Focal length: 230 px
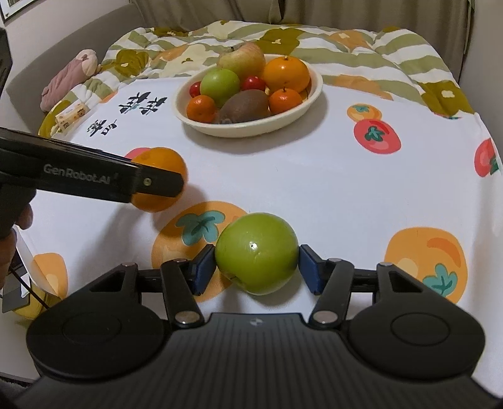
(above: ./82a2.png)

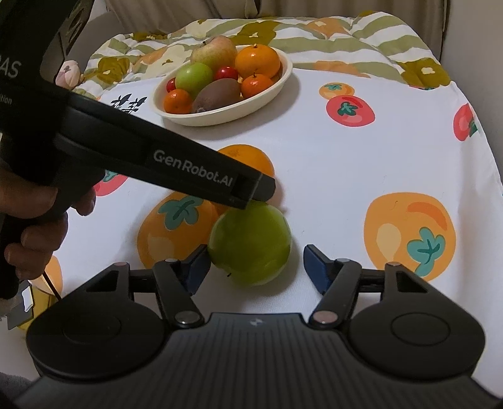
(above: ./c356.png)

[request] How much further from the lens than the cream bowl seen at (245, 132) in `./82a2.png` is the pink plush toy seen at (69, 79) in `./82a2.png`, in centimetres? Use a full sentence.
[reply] Subtracting the depth of the cream bowl seen at (245, 132) in `./82a2.png` from that of the pink plush toy seen at (69, 79) in `./82a2.png` gives 56.4 centimeters.
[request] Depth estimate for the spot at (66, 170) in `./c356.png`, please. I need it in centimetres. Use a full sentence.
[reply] From the lens, the spot at (66, 170) in `./c356.png` is about 8.5 centimeters away.
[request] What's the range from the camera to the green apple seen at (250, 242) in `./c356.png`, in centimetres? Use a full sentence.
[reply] The green apple seen at (250, 242) in `./c356.png` appears at a camera distance of 11.7 centimeters.
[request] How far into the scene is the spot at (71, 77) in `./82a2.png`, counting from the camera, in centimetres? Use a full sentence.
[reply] Looking through the camera, the spot at (71, 77) in `./82a2.png` is about 80.3 centimeters away.
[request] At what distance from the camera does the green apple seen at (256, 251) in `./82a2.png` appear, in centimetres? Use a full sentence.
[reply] Along the camera's viewing axis, the green apple seen at (256, 251) in `./82a2.png` is 11.8 centimeters out.
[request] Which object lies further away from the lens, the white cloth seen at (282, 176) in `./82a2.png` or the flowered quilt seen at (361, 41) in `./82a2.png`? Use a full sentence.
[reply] Looking at the white cloth seen at (282, 176) in `./82a2.png` and the flowered quilt seen at (361, 41) in `./82a2.png`, the one further back is the flowered quilt.
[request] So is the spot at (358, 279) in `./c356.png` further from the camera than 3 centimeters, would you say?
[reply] yes
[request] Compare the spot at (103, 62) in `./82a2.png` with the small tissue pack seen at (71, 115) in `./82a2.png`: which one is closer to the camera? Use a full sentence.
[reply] Of the spot at (103, 62) in `./82a2.png` and the small tissue pack seen at (71, 115) in `./82a2.png`, the camera is closer to the small tissue pack seen at (71, 115) in `./82a2.png`.
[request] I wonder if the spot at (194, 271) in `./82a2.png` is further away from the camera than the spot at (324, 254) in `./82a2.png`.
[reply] no
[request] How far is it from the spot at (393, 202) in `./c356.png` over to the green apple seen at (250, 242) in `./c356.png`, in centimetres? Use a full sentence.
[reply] The distance from the spot at (393, 202) in `./c356.png` to the green apple seen at (250, 242) in `./c356.png` is 13.5 centimeters.
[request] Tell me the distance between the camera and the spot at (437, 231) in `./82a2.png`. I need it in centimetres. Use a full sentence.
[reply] The spot at (437, 231) in `./82a2.png` sits 16.2 centimeters from the camera.
